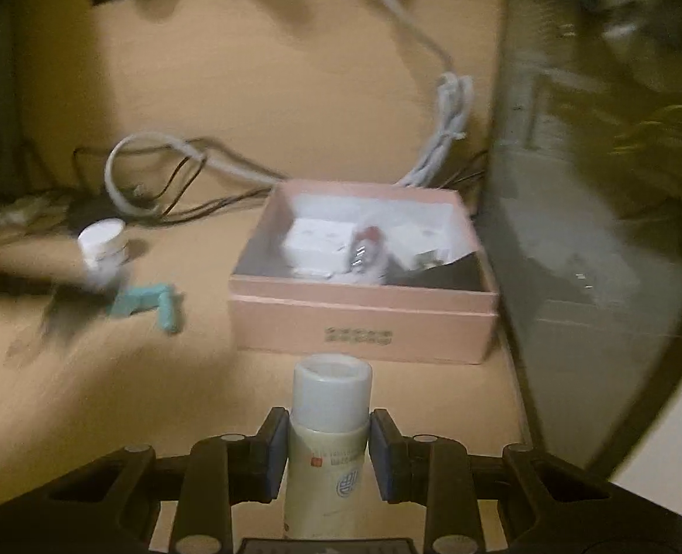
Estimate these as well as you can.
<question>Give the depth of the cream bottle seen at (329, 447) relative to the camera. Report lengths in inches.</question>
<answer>approx. 4.5 in</answer>
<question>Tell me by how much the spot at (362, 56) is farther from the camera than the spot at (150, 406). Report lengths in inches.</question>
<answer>approx. 6.6 in</answer>
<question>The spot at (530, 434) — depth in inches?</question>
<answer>approx. 9.5 in</answer>
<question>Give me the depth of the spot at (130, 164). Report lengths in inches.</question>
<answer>approx. 21.3 in</answer>
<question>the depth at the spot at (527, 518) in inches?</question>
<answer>approx. 2.4 in</answer>
